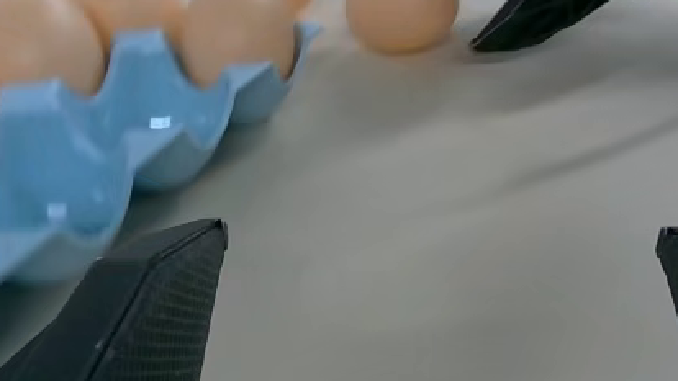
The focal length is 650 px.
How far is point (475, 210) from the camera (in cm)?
21.5
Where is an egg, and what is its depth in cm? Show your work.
Pixel: (403, 0)
Edge pixels: (346, 4), (457, 4)
Apparent span = 457 - 346 = 111 px
Actual span ≈ 5.1 cm
Distance from the camera = focal length · actual span / apparent span = 650 · 5.1 / 111 = 29.9 cm
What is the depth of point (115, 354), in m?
0.064
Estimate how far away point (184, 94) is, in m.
0.225
